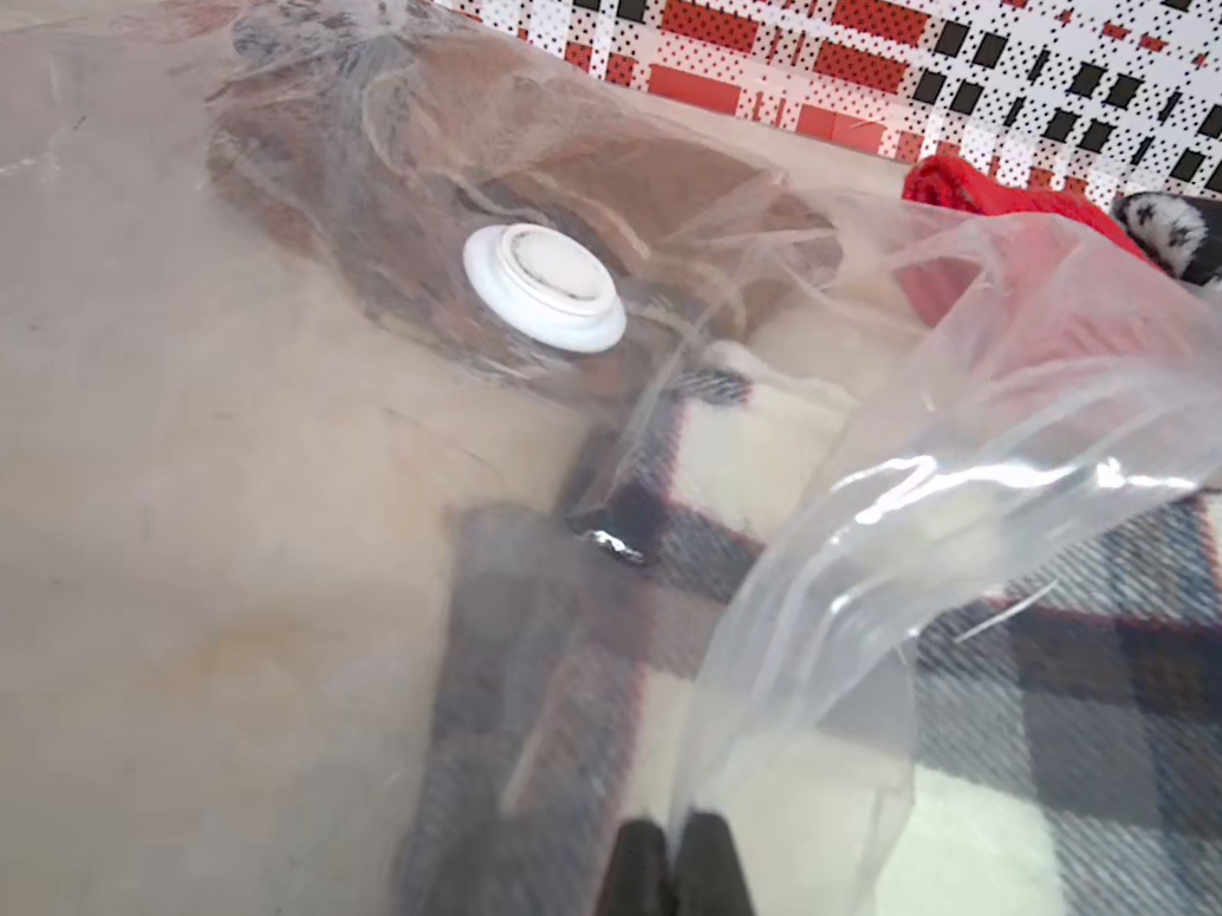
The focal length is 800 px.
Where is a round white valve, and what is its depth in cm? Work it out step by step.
Pixel: (548, 287)
Opposite edges: (466, 242), (624, 326)
Apparent span = sqrt((624 - 466)^2 + (326 - 242)^2) = 179 px
Real span: about 6.7 cm
Depth = focal length * real span / apparent span = 800 * 6.7 / 179 = 29.9 cm
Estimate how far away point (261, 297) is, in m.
0.278
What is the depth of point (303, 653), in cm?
19.5
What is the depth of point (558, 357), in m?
0.278
